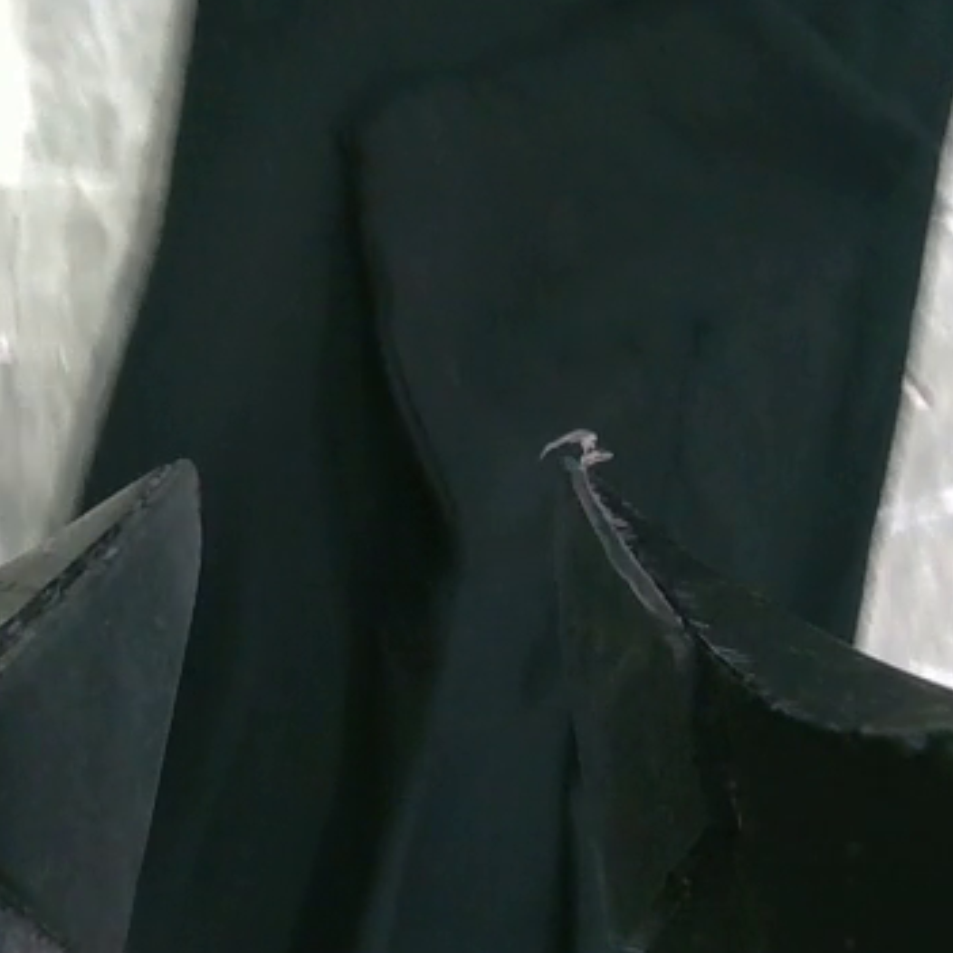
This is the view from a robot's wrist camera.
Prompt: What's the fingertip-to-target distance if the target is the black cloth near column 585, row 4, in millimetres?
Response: About 163 mm straight-line.

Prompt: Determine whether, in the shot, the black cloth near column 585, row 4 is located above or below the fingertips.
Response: In the shot, the black cloth near column 585, row 4 is above the fingertips.

